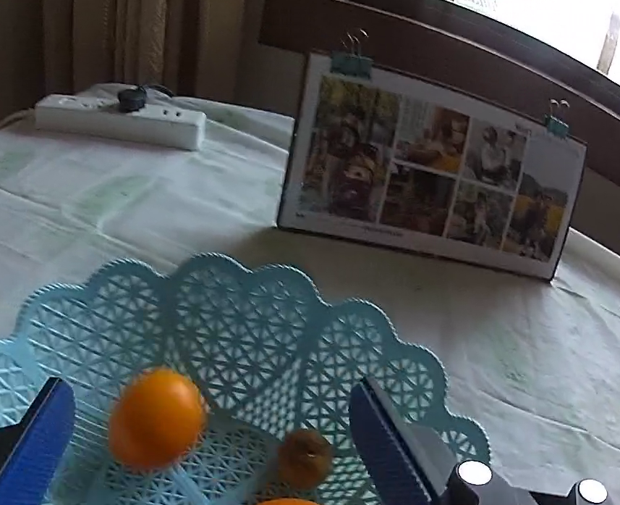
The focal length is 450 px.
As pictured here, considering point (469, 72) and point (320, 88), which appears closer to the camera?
point (320, 88)

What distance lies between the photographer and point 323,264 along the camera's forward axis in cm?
33.5

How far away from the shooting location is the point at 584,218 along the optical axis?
2.388 feet

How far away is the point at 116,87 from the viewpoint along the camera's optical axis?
21.14 inches

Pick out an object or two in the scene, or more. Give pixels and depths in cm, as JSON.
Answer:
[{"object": "small brownish fruit", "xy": [304, 457], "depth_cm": 17.7}, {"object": "blue lattice basket", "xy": [270, 323], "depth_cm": 21.9}]

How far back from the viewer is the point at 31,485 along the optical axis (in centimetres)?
7.1

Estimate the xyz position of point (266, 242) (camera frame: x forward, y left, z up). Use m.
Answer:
(0.338, 0.033, 0.008)

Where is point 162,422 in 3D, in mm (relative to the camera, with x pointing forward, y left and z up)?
(155, 55, -65)

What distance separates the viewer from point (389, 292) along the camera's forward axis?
0.330m

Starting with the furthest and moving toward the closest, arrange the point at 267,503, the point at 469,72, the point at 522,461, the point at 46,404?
the point at 469,72
the point at 522,461
the point at 267,503
the point at 46,404

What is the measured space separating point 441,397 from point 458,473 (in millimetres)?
120

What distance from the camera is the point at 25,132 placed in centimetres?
39.2

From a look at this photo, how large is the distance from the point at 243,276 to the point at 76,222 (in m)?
0.163

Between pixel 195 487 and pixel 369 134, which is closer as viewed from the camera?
pixel 195 487

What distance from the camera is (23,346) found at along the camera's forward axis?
152 millimetres

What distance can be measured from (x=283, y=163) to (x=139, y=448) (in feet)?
1.141

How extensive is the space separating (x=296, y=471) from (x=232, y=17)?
0.707 meters

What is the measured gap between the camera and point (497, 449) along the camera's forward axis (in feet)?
0.769
